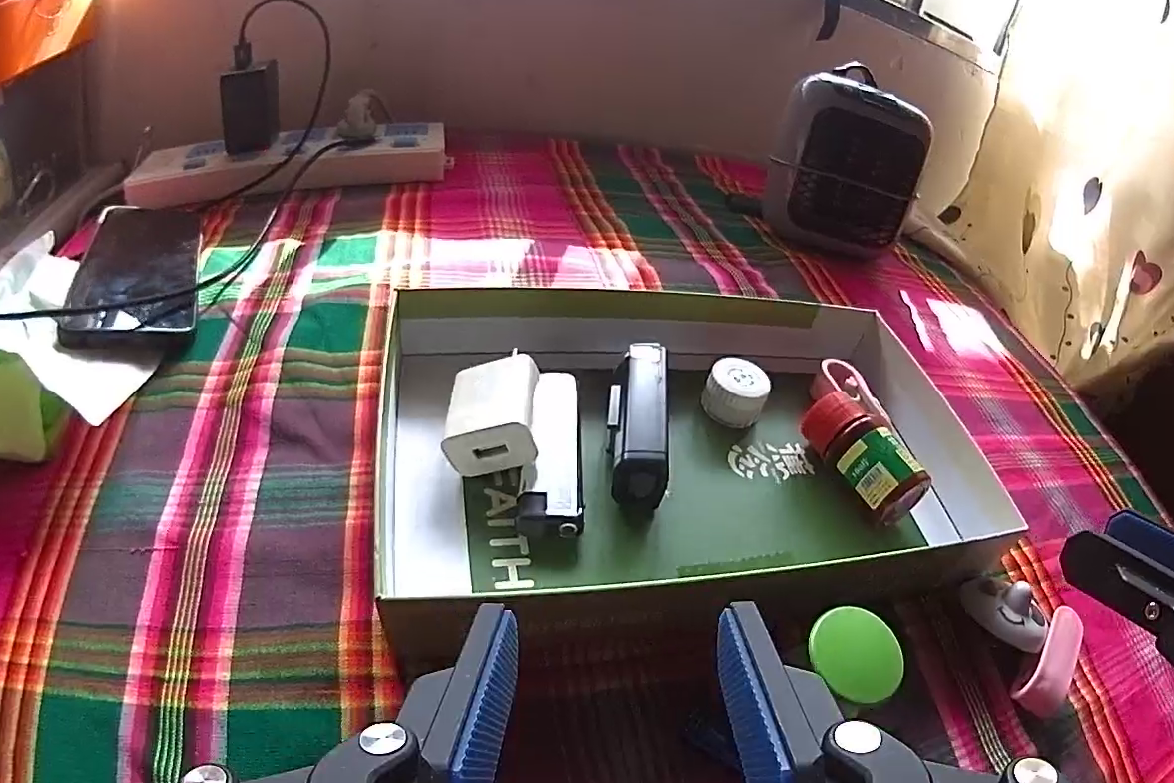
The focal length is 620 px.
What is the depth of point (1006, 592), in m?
0.204
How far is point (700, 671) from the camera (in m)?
0.187
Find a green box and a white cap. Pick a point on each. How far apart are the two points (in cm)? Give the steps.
Green box: pixel (755, 520), depth ≈ 23.3 cm
White cap: pixel (739, 390), depth ≈ 25.6 cm
Offset across the image ≈ 5.3 cm
Depth offset = 25.6 - 23.3 = 2.3 cm
Distance = √(offset across the image² + depth offset²) = √(5.3² + 2.3²) = 5.8 cm
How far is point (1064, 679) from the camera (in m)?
0.178
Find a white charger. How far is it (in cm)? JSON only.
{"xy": [489, 411], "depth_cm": 21.1}
